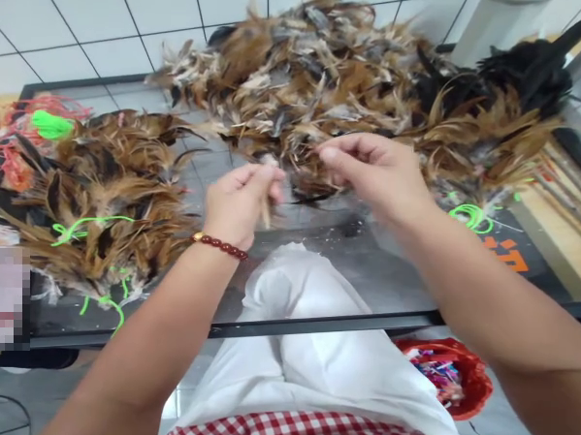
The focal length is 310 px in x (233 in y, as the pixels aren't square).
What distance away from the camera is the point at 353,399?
0.335 meters

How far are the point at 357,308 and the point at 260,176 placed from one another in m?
0.276

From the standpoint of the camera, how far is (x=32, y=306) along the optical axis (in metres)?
0.296

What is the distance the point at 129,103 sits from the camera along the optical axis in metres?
0.622

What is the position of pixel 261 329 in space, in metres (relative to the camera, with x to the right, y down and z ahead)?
(-0.027, 0.147, 0.284)

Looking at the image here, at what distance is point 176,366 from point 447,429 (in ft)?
1.174

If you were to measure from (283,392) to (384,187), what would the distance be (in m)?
0.350

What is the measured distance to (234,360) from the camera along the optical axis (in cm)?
42.5

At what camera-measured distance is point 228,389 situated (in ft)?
1.210

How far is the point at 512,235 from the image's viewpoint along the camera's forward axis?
39.0cm

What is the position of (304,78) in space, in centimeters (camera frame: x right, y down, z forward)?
(1.2, -22.9, 46.8)

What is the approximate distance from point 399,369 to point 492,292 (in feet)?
0.720

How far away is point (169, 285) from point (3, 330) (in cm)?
19.9

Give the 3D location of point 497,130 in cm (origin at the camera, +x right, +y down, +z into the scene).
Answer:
(21.6, -11.6, 40.4)

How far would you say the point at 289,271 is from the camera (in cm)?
45.8

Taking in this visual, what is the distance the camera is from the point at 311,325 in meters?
0.296

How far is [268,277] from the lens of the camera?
0.481m
